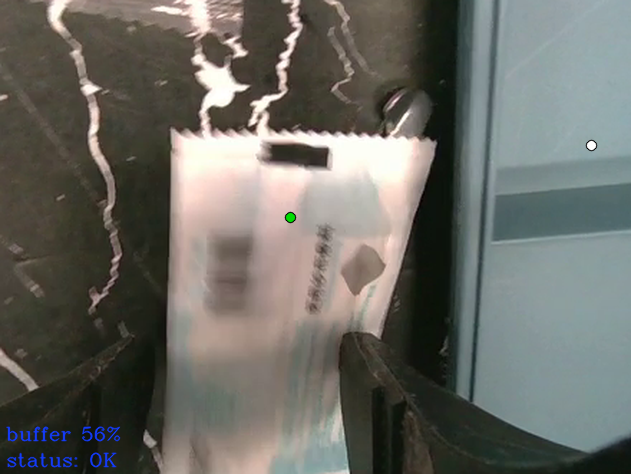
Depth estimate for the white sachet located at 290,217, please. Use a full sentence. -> The depth of the white sachet located at 290,217 is 5.2 inches.
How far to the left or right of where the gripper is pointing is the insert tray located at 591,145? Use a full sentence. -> The TCP must translate sideways to align with the insert tray located at 591,145, by 3.1 inches right.
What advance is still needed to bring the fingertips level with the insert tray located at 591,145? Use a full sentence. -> Measured along the approach axis, the fingertips are short of the insert tray located at 591,145 by 0.8 inches.
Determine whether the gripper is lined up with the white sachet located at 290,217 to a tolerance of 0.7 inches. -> No.
